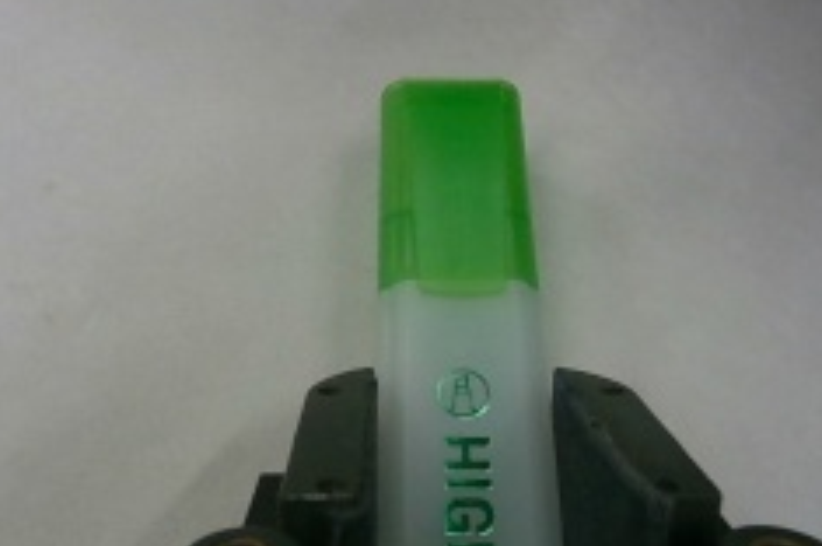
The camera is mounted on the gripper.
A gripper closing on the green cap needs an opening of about 0.8 inches.
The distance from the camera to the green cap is 4.0 inches.
